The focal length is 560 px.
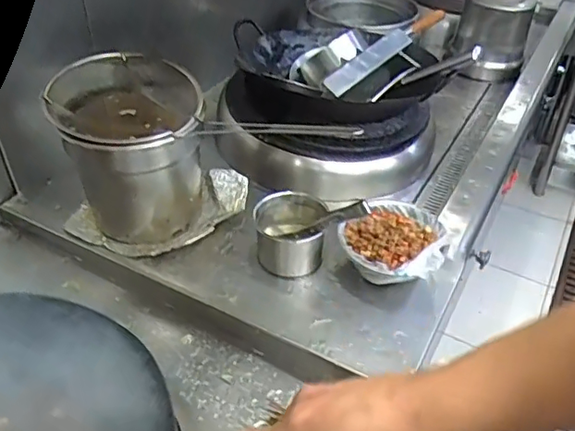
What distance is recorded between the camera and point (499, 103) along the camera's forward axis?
1546 mm

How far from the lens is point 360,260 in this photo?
2.792 ft

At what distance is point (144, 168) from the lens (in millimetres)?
857

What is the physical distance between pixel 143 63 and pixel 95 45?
8.71 inches

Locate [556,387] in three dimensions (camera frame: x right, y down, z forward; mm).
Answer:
(176, 112, 363)

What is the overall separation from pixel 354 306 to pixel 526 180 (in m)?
1.825

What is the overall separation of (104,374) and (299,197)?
0.437m

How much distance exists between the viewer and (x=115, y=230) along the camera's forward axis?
93.8 centimetres

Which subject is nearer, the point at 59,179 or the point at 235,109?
the point at 59,179

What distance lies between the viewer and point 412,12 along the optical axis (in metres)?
1.548

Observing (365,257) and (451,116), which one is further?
(451,116)

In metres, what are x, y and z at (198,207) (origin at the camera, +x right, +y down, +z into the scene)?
(-0.158, -0.014, 0.988)

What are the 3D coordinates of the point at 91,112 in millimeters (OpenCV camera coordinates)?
(-311, -163, 880)

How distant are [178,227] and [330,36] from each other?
66.7 cm

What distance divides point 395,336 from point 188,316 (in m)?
0.325

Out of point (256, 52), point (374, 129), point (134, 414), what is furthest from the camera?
point (256, 52)

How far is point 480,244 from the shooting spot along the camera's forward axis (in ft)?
6.782

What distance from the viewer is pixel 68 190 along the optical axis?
103.2cm

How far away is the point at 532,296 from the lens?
199.6 cm

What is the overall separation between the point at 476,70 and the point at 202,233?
3.410ft

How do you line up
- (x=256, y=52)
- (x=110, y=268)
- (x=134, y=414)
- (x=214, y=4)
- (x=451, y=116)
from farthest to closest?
(x=214, y=4) > (x=451, y=116) > (x=256, y=52) > (x=110, y=268) > (x=134, y=414)

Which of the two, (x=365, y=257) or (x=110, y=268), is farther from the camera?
(x=110, y=268)

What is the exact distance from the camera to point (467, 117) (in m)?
1.441
